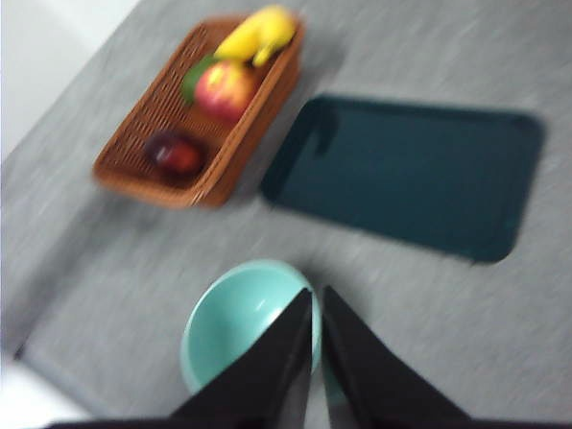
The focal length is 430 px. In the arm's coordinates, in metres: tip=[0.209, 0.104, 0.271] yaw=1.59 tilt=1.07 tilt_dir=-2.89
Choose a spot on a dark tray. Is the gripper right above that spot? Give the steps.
Dark tray: at (403, 175)
Spot straight below the gripper: below the image
Offset right in the image ≈ -0.003 m
Offset up in the image ≈ 0.228 m
Image right, in the arm's axes = (cos(yaw), sin(yaw)) = (cos(1.59), sin(1.59)) = (-0.019, 1.000)
Image up, in the arm's axes = (-sin(yaw), cos(yaw)) = (-1.000, -0.019)
Move = offset right × image right + offset up × image up = -0.003 × (-0.019, 1.000) + 0.228 × (-1.000, -0.019) = (-0.228, -0.007) m
New position = tip + move = (0.209, 0.104) + (-0.228, -0.007) = (-0.019, 0.097) m
Distance to move = √((-0.228)² + (-0.007)²) = 0.228 m
Lined up (within 0.02 m)? 0.228 ≥ 0.02, so no
